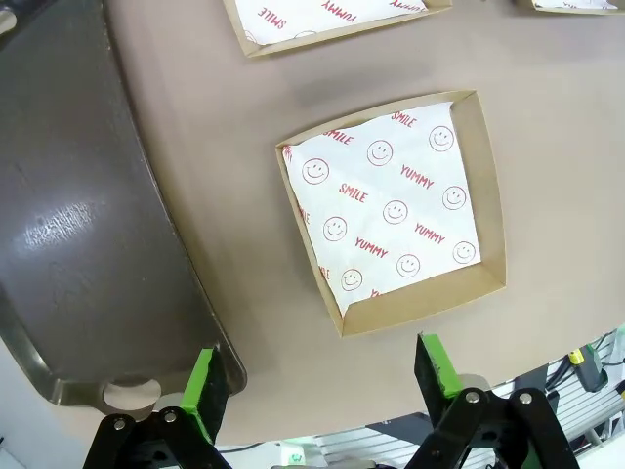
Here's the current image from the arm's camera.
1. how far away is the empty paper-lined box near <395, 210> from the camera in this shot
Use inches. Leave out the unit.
9.6
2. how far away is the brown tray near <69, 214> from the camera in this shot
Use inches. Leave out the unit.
9.6
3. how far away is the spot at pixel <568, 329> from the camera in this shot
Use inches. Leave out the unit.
11.2
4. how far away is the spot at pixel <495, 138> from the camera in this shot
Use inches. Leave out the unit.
8.8
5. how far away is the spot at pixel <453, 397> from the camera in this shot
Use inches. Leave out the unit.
3.8
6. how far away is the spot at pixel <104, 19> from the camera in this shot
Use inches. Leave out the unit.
7.5
